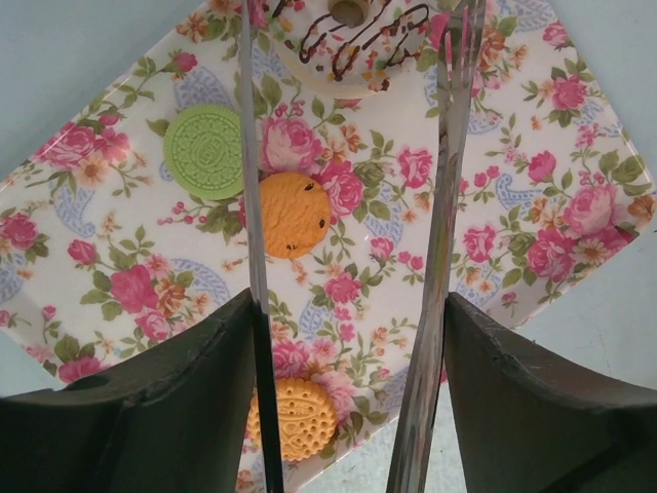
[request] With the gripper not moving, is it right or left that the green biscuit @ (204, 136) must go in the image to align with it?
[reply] right
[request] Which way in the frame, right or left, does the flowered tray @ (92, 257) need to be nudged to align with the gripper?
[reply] right
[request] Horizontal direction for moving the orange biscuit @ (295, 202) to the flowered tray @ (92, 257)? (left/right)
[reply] left
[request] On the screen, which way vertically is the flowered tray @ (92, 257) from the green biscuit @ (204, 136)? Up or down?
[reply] down
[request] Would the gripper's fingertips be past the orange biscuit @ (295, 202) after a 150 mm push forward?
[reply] yes
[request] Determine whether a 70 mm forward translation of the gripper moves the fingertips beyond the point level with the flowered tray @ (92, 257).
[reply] yes
